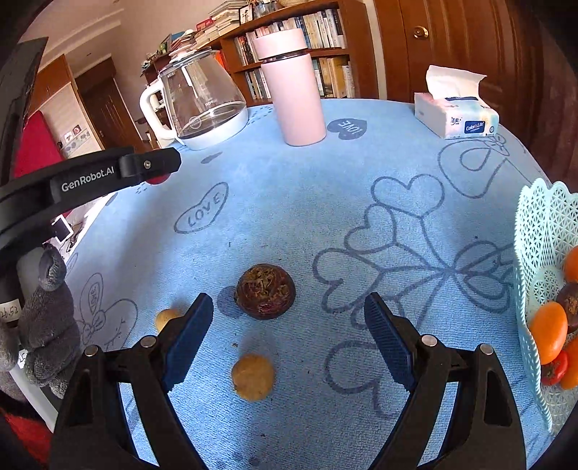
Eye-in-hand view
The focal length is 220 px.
3D distance between the surface at (343, 349) and the surface at (201, 354):
3.9 inches
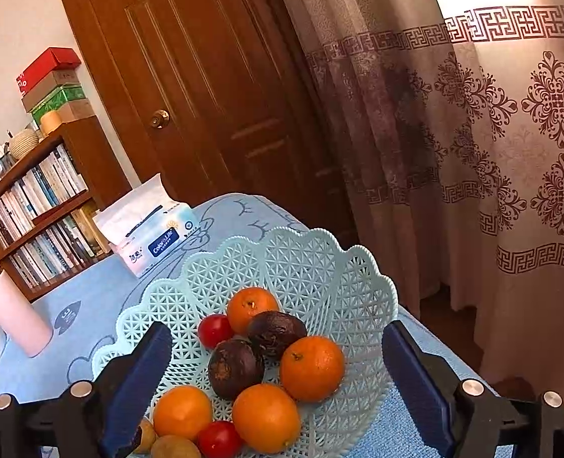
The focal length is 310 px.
3D distance between the surface at (530, 210) and the surface at (173, 420):
21.8 inches
